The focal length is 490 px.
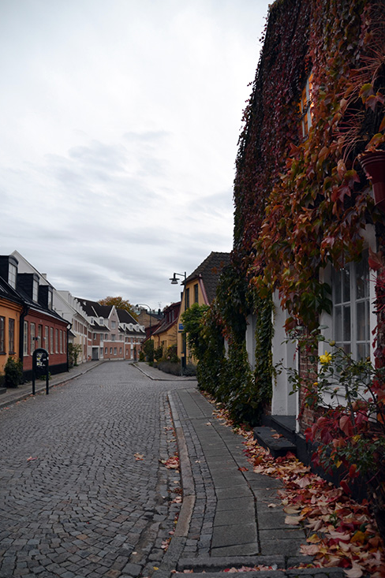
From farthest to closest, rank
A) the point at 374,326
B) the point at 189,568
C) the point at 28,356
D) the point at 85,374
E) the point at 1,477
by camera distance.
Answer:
the point at 85,374 → the point at 28,356 → the point at 1,477 → the point at 374,326 → the point at 189,568

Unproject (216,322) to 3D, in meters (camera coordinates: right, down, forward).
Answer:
(0.69, 0.95, 14.14)

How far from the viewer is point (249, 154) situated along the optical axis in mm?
10120

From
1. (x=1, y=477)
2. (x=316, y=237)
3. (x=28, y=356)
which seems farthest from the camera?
(x=28, y=356)

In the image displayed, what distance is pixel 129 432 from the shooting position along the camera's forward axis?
32.0 feet

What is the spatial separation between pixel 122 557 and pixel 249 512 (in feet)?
4.02

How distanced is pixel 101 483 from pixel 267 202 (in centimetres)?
494

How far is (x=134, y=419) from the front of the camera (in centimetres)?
1147

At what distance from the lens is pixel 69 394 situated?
59.1 ft

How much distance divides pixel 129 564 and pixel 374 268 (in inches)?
118

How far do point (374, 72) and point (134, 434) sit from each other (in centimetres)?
757

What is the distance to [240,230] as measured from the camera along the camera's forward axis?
35.6 ft

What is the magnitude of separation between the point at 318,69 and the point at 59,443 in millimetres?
6935

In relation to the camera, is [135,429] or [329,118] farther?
[135,429]

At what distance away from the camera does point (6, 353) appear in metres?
20.1

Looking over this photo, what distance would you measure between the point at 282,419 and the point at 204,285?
2067 cm

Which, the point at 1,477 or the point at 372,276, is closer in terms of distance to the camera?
the point at 372,276

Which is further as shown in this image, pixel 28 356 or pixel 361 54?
pixel 28 356

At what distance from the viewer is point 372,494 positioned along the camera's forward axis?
11.9ft

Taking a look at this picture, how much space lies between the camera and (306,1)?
736 cm

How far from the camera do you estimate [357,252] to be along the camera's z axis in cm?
453

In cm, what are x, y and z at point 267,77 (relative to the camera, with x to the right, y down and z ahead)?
(140, -398, 929)

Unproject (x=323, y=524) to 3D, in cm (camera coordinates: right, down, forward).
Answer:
(106, 191, 401)
